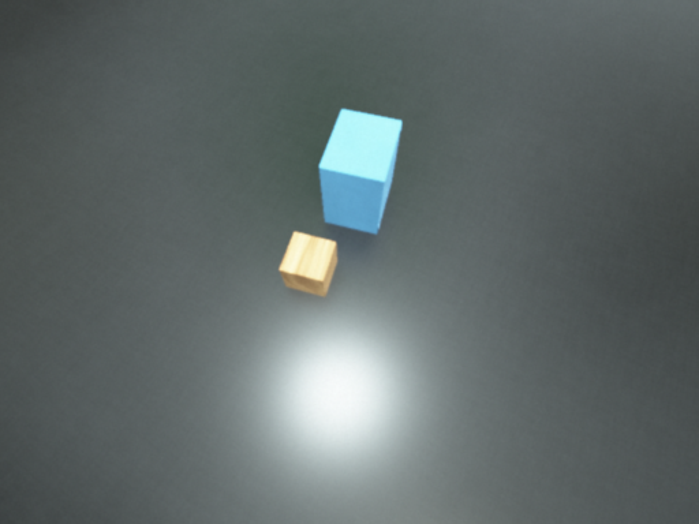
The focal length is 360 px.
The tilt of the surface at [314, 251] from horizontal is 0°.
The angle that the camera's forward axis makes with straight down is 26°.
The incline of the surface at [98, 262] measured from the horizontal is 0°.
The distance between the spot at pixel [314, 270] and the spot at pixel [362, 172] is 7 cm.
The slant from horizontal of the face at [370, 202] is 90°.
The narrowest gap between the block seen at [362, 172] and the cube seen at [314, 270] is 3 cm.
